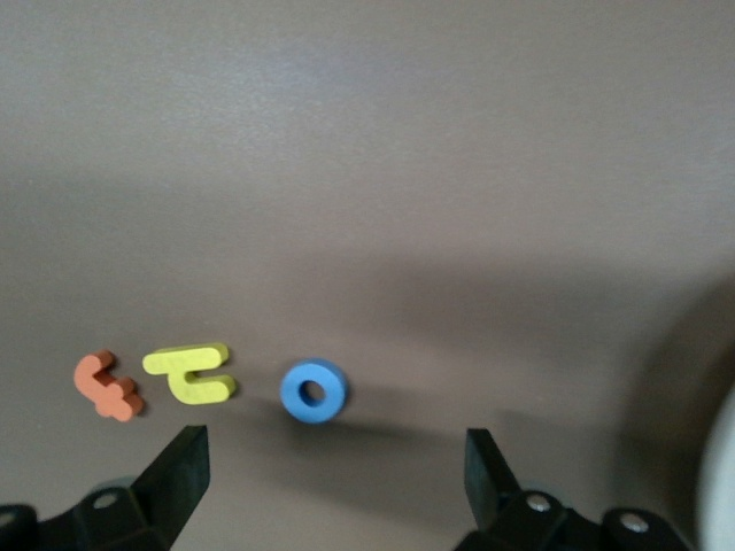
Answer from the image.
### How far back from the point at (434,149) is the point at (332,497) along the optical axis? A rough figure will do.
Around 29 mm, I think.

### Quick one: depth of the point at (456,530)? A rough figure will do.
Roughly 186 mm.

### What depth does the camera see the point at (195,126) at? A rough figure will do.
Somewhere near 168 mm.

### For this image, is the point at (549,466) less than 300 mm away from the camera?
Yep.

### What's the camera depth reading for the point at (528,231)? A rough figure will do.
Somewhere near 162 mm.

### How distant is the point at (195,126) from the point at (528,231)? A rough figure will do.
The distance is about 131 mm.

